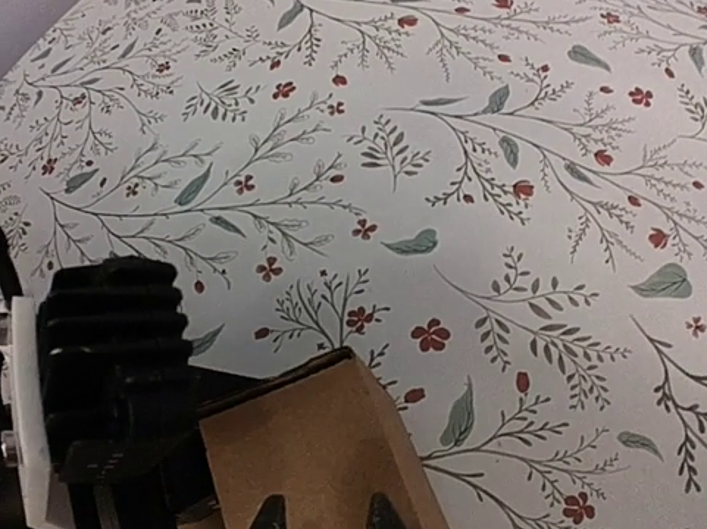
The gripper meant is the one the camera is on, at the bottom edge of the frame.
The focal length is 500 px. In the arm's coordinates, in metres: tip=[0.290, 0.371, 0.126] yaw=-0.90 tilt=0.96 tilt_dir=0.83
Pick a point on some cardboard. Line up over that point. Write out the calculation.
Cardboard: at (318, 435)
Spot straight below the gripper: (344, 513)
Offset right in the picture ≈ -0.005 m
Offset up in the picture ≈ 0.021 m
Picture right, in the arm's axes = (cos(yaw), sin(yaw)) = (cos(-0.90), sin(-0.90)) = (0.622, -0.783)
Picture up, in the arm's axes = (-sin(yaw), cos(yaw)) = (0.783, 0.622)
Move = offset right * picture right + offset up * picture up = -0.005 * (0.622, -0.783) + 0.021 * (0.783, 0.622) = (0.013, 0.017) m
Target = tip + move = (0.290, 0.371) + (0.013, 0.017) = (0.303, 0.388) m
Distance to move = sqrt(0.013^2 + 0.017^2) = 0.021 m
Lined up to begin with (within 0.02 m)? 0.021 >= 0.02, so no
